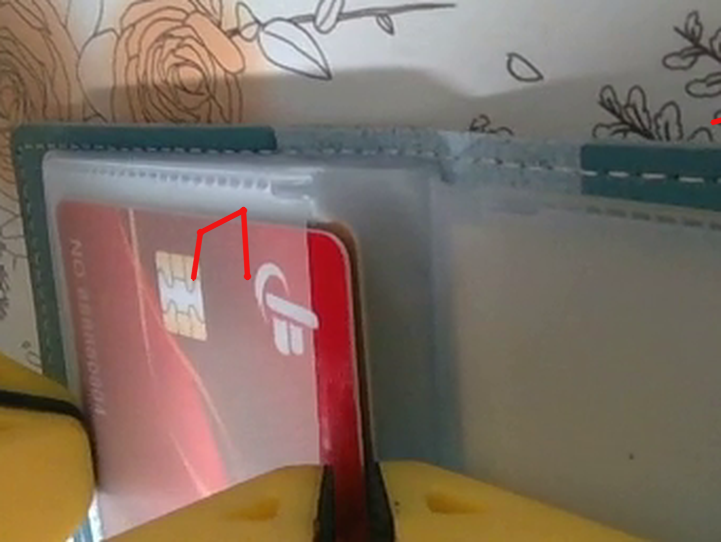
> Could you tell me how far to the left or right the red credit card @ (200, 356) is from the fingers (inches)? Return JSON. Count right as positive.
{"right_in": -0.7}
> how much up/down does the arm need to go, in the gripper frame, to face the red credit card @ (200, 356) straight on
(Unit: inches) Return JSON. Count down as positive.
{"down_in": -0.3}
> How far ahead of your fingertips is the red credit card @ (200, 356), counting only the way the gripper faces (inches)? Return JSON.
{"value_in": 0.6}
